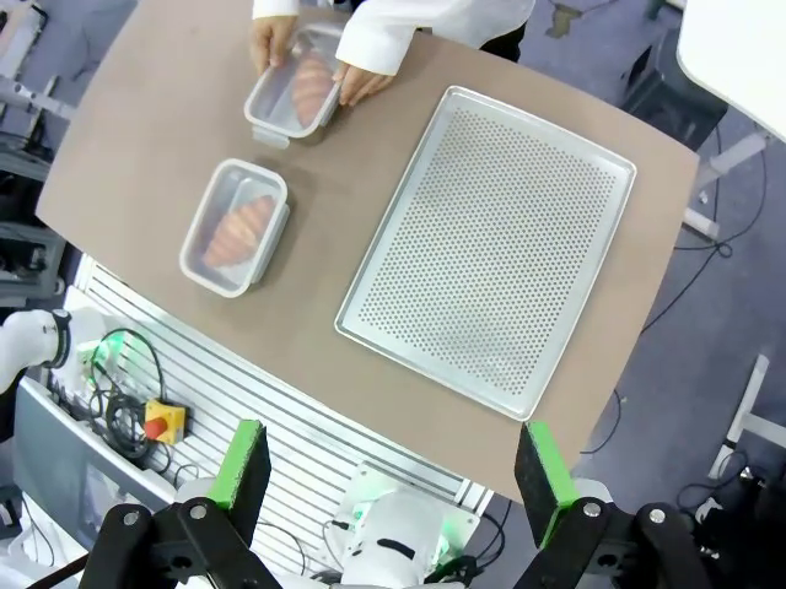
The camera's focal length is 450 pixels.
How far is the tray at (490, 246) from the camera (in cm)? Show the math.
Real size ≈ 31.0 cm
Edges: (389, 202), (587, 296)
Size in pixels = √((587 − 389)² + (296 − 202)²) = 219 px
Depth = focal length × real size ÷ size in pixels = 450 × 31.0 ÷ 219 = 63.7 cm
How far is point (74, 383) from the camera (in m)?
0.81
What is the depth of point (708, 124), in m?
1.02
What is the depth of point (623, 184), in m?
0.57
